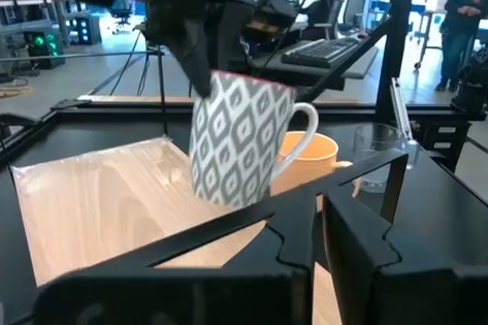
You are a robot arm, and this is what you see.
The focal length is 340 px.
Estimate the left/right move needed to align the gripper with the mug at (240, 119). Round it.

Left by 5 cm

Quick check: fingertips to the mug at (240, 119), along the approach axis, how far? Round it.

About 15 cm

